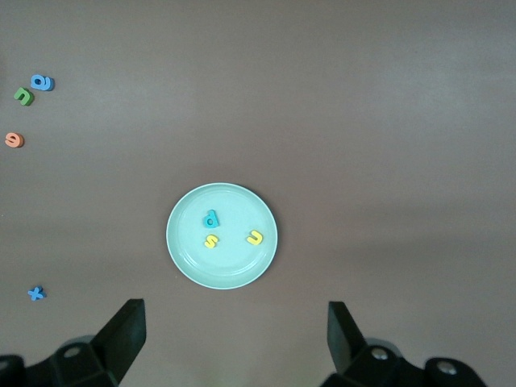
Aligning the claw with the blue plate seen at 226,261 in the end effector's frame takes 4.7 cm to the left and 11.4 cm down.
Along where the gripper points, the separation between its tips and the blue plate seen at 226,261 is 41.2 cm.
